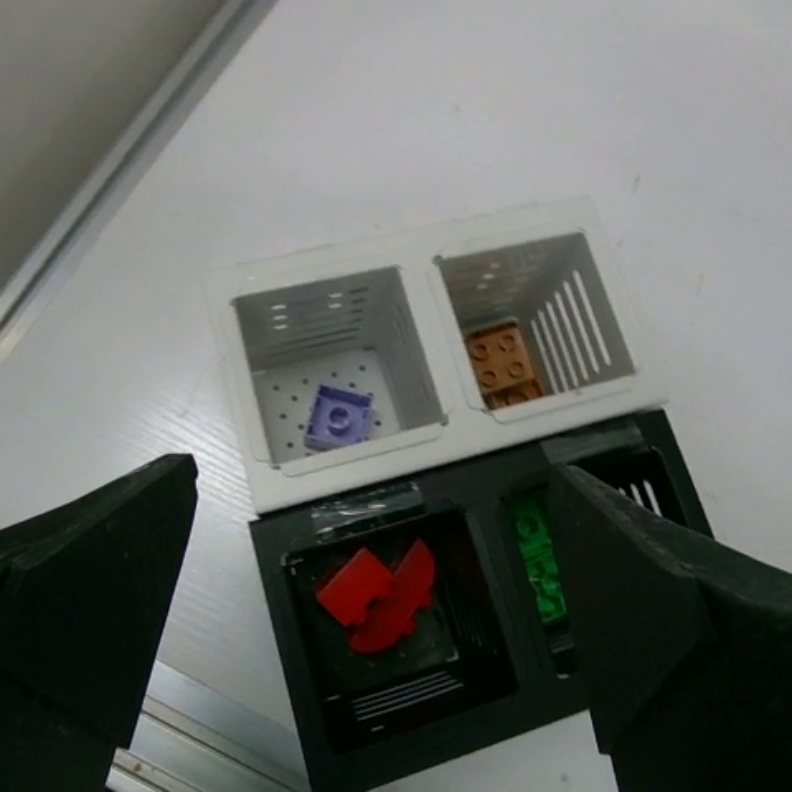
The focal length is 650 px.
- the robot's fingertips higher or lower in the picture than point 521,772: higher
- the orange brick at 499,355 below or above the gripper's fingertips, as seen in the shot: above
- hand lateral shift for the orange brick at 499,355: 6.4 centimeters to the right
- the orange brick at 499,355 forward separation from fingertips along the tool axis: 17.2 centimeters
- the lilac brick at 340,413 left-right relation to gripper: left
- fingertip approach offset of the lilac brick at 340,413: 14.2 centimeters
